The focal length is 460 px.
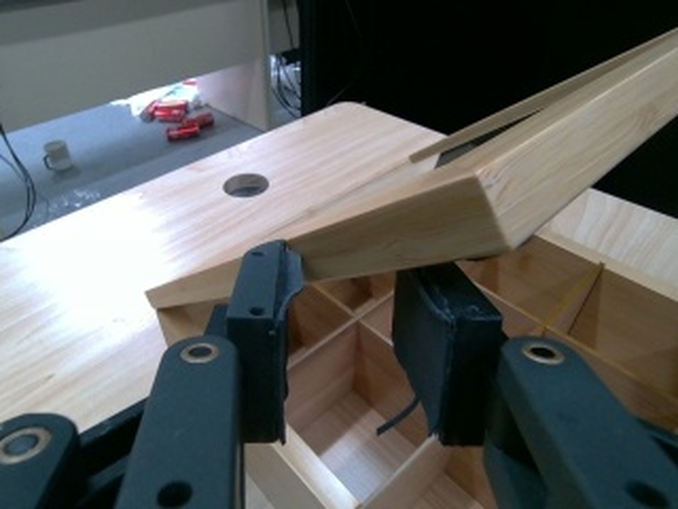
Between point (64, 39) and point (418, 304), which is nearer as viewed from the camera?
point (418, 304)

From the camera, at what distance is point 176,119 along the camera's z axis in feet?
7.170

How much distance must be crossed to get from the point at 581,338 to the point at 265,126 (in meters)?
1.940

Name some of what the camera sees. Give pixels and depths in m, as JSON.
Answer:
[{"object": "lid", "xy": [445, 213], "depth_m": 0.075}]

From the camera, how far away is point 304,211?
1.489ft

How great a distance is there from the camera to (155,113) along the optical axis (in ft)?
7.259

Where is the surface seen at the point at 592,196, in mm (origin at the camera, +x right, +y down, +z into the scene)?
(252, -58, 478)

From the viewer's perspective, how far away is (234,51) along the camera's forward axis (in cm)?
181.6

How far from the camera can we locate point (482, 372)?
3.01 inches

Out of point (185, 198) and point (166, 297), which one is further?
point (185, 198)

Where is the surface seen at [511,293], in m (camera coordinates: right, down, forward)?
(0.123, 0.028, 0.340)

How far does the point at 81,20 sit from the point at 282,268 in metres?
1.655

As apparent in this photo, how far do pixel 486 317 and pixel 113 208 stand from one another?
1.510 feet

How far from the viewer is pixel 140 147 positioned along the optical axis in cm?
197.0

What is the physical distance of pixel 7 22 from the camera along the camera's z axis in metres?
1.210

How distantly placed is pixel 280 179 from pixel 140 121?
6.530ft

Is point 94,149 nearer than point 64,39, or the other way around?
point 64,39

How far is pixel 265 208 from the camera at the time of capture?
1.502 feet
